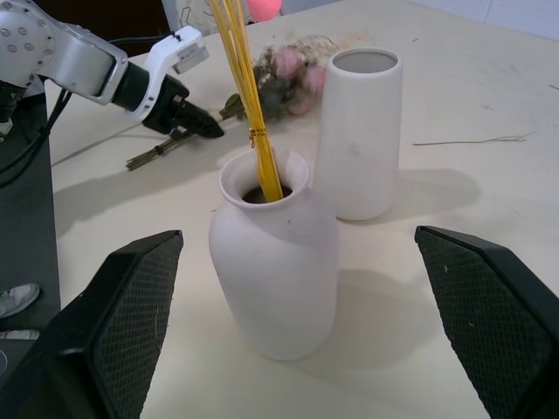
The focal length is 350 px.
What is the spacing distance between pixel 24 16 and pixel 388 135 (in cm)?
31.2

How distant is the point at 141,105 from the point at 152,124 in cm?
2.8

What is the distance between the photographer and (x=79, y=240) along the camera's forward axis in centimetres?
34.4

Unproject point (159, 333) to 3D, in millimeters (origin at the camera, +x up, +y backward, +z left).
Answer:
(-30, -81, 27)

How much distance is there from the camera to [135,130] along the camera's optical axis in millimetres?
477

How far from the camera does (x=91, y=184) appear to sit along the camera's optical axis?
40.5 cm

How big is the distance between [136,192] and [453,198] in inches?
13.12

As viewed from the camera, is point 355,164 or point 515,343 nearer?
point 515,343

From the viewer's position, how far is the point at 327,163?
30.0cm

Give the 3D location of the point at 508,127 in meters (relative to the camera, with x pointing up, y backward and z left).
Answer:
(0.096, -0.409, -0.281)

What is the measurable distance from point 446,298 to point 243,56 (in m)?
0.133

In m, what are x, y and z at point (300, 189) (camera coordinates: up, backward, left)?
(0.009, -0.167, -0.013)

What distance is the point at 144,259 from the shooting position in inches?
2.92

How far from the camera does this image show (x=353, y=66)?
0.897 ft

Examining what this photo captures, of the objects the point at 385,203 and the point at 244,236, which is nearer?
the point at 244,236

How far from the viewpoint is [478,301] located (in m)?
0.073

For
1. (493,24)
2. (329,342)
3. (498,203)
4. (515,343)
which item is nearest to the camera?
(515,343)

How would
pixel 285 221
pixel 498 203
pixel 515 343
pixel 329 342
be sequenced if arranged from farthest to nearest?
1. pixel 498 203
2. pixel 329 342
3. pixel 285 221
4. pixel 515 343

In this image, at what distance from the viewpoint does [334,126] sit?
10.74 inches

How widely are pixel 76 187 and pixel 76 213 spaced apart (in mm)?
48

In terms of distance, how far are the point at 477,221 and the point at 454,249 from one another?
0.273 metres

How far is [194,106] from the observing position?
16.24 inches

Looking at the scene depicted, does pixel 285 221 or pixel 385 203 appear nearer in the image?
pixel 285 221
